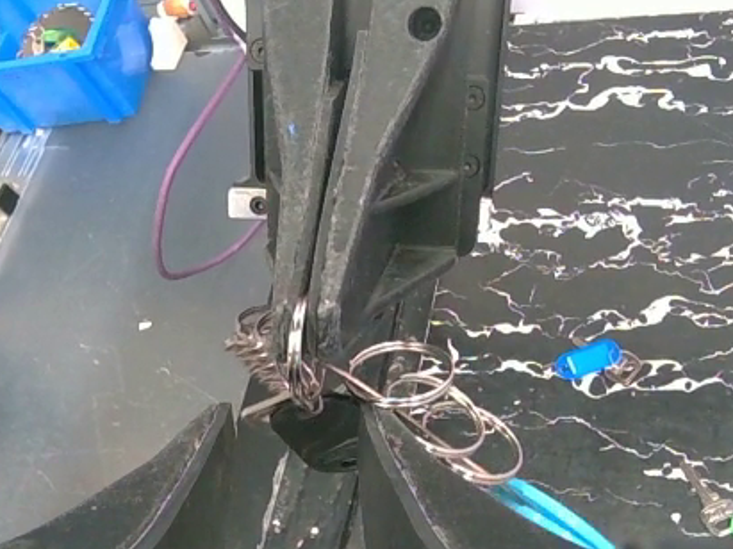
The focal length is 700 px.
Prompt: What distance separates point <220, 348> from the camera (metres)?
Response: 0.645

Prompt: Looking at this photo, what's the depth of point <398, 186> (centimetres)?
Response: 18.6

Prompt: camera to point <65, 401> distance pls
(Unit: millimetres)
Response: 660

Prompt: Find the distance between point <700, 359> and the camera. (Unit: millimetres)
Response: 533

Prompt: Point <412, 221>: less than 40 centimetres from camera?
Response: yep

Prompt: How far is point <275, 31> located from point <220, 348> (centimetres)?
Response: 50.7

